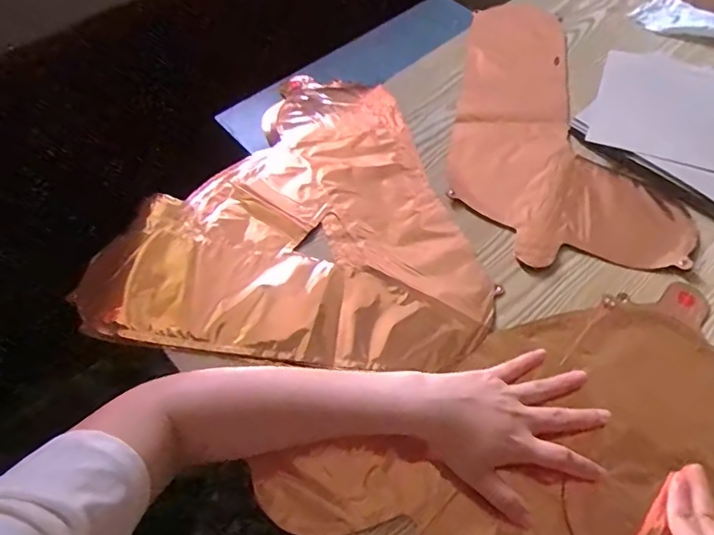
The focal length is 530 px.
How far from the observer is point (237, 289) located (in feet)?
1.730

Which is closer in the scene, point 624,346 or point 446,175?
point 624,346

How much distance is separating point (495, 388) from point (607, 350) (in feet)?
0.410

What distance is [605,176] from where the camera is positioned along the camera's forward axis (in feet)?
1.931

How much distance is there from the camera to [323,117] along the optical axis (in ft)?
2.153

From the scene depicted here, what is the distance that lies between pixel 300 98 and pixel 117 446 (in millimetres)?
505

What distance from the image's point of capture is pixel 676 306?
50.1 cm

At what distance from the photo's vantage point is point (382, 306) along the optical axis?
507 millimetres

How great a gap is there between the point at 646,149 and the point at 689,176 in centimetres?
5.0

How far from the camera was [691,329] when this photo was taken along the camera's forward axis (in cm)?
48.8

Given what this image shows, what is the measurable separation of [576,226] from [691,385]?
180 mm

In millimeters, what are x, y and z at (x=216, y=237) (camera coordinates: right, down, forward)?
(-147, -31, 561)

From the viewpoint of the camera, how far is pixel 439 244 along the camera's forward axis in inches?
21.58

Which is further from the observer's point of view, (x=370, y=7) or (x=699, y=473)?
(x=370, y=7)

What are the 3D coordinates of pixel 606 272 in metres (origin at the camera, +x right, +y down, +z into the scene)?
(0.244, 0.005, 0.524)

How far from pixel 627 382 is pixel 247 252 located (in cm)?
37.8

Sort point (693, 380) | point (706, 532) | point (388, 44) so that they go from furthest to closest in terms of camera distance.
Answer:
point (388, 44) > point (693, 380) > point (706, 532)

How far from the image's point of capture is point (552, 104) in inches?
26.00

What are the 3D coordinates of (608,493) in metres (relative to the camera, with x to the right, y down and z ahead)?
(0.194, 0.175, 0.414)

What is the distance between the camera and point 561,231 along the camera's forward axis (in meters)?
0.549

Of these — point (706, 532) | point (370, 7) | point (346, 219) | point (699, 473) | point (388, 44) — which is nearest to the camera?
point (706, 532)

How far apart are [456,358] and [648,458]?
0.170 metres

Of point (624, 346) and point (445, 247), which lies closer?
point (624, 346)
